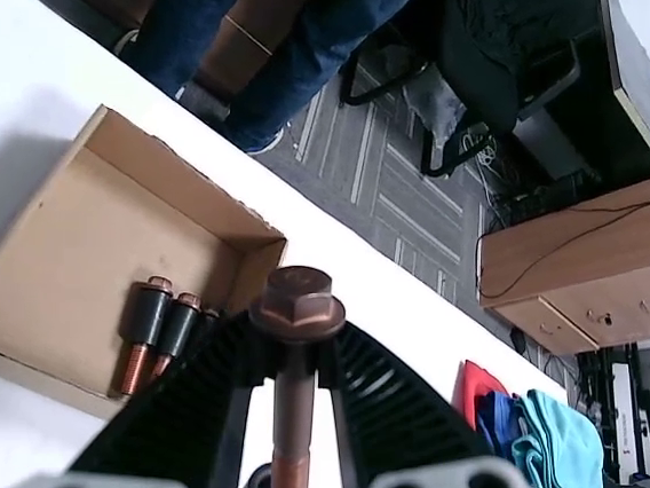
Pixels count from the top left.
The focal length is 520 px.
What is the depth value of the copper bolt @ (295, 307)? Write numbers in words. twelve centimetres
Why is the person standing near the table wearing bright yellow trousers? The trousers are blue, not yellow.
is the spot at (623, 371) further away than 100 centimetres from cam yes
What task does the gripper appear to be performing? Moving bolts into or out of a box
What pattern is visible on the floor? The grey floor has a pattern of lighter stripes running in differing directions.
